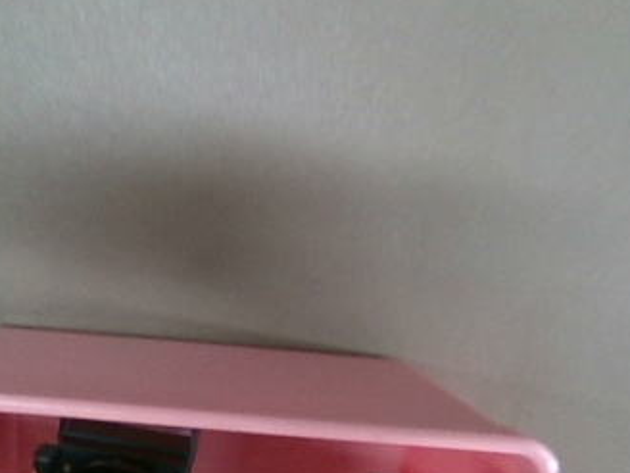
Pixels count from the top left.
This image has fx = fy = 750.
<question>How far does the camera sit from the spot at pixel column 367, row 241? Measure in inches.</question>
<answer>Roughly 8.7in.</answer>
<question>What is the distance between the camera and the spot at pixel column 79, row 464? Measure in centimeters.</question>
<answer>Roughly 16.1cm.</answer>
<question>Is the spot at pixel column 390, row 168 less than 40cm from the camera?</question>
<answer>Yes.</answer>
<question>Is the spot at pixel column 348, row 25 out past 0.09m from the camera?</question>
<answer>Yes.</answer>
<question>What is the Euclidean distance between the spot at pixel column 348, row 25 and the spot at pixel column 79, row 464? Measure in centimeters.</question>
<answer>Roughly 13.5cm.</answer>
